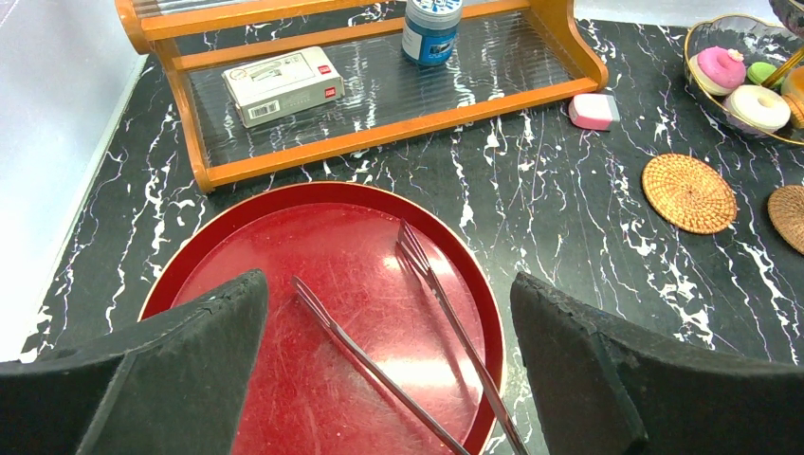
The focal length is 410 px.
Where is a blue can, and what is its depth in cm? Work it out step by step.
Location: (433, 45)
Opposite edges: (404, 27), (456, 34)
Size in the image = √((456 - 404)² + (34 - 27)²) = 52 px
True size ≈ 6.1 cm
Distance = focal length × true size / size in the image = 410 × 6.1 / 52 = 48.1 cm
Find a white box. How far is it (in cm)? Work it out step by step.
Location: (288, 82)
Opposite edges: (233, 100), (334, 67)
Size in the image = √((334 - 233)² + (100 - 67)²) = 106 px
True size ≈ 11.1 cm
Distance = focal length × true size / size in the image = 410 × 11.1 / 106 = 42.9 cm
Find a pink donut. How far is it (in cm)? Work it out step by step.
Location: (721, 66)
Opposite edges: (698, 54), (745, 77)
Size in the image = √((745 - 698)² + (77 - 54)²) = 52 px
True size ≈ 6.4 cm
Distance = focal length × true size / size in the image = 410 × 6.4 / 52 = 50.5 cm
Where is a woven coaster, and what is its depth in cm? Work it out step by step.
Location: (687, 191)
Opposite edges: (653, 158), (724, 229)
Size in the image = √((724 - 653)² + (229 - 158)²) = 100 px
True size ≈ 10.7 cm
Distance = focal length × true size / size in the image = 410 × 10.7 / 100 = 43.9 cm
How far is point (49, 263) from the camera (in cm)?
37.0
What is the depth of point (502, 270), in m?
0.40
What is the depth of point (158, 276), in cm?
37.1
